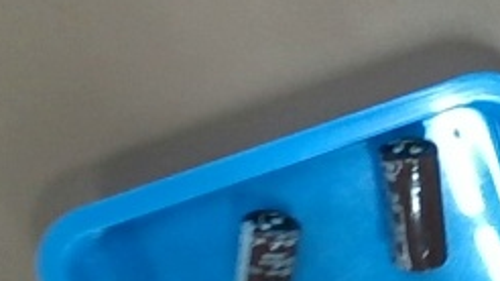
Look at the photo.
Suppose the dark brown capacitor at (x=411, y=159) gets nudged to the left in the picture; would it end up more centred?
yes
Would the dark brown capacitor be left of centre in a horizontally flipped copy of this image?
yes
